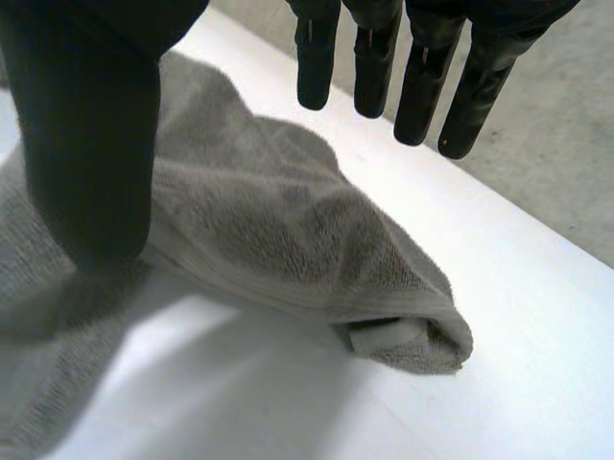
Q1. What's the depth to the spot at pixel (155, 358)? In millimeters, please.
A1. 185

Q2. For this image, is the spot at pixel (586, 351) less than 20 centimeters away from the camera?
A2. no

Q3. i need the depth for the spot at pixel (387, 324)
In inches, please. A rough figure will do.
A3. 9

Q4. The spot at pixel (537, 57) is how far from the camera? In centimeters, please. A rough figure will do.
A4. 57

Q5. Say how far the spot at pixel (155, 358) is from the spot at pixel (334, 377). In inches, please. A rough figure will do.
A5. 4

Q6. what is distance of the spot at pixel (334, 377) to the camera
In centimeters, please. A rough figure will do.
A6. 22

